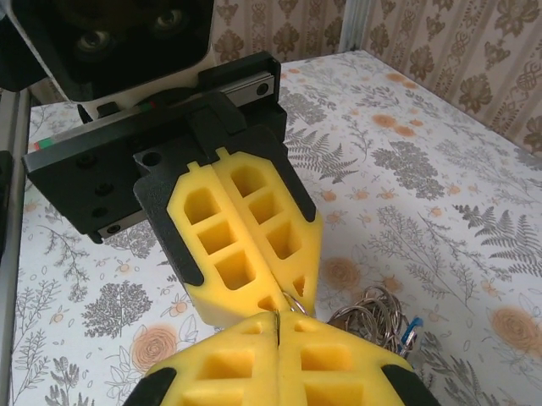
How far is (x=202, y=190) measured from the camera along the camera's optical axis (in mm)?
107

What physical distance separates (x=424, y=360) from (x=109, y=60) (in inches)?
12.79

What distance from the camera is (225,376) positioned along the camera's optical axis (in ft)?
0.239

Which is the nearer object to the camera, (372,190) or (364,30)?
(372,190)

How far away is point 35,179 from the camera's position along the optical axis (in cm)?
10.2

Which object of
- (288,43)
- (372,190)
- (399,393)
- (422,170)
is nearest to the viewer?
(399,393)

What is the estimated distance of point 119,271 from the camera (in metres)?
0.346

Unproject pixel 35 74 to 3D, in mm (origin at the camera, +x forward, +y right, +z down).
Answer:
(181, -132, -71)

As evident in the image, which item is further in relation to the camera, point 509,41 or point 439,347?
point 509,41

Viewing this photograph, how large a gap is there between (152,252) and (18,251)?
0.147 meters

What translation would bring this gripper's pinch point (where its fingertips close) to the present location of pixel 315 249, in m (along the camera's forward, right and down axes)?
(0.017, 0.013, -0.020)

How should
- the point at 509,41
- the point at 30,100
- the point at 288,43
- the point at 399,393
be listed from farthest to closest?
the point at 288,43
the point at 30,100
the point at 509,41
the point at 399,393

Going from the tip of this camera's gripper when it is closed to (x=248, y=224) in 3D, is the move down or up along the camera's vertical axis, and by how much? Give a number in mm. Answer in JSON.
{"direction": "up", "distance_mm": 29}

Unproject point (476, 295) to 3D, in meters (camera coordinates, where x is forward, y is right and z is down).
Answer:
(0.338, 0.209, 0.096)

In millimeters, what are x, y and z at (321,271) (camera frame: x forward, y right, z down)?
(354, 51, 73)

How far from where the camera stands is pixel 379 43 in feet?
2.578

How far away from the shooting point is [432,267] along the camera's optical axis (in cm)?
36.1

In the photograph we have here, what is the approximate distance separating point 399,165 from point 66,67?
46.6cm

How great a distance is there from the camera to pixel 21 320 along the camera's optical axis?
1.004 ft

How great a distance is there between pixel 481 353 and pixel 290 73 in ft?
1.921

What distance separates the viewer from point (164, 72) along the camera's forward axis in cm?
10.4

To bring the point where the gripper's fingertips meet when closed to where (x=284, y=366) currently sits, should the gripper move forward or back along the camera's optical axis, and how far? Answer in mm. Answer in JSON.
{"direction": "back", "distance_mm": 30}

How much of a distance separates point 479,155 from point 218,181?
52.6 cm

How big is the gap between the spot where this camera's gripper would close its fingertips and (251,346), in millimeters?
24

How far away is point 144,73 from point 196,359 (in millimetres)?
81

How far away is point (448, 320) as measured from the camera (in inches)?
12.55

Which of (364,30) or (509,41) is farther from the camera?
(364,30)
